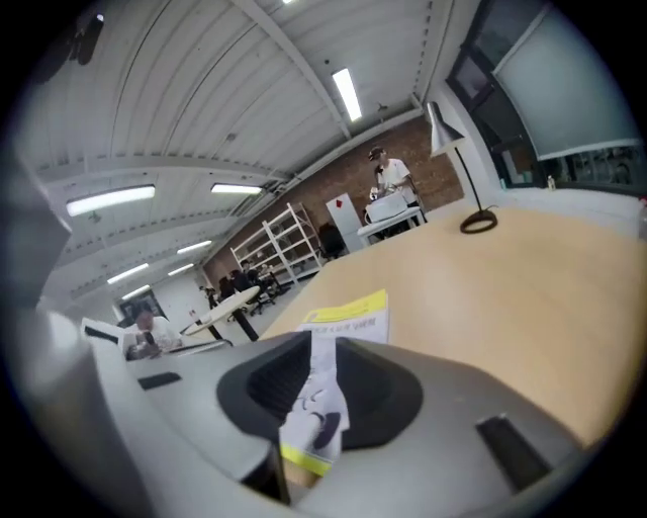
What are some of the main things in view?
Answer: A wooden table, a desk lamp, a printed yellow and white item by the gripper, a white shelving rack, people, ceiling lights and a window with a blind.
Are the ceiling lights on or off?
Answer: On
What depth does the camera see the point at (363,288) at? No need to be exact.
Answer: Estimated at 464 millimetres.
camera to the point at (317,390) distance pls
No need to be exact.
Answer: About 145 millimetres from the camera.
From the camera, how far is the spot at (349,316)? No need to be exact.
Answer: Roughly 257 millimetres from the viewpoint.
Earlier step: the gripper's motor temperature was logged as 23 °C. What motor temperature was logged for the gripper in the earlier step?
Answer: 23 °C
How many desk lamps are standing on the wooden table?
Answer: One
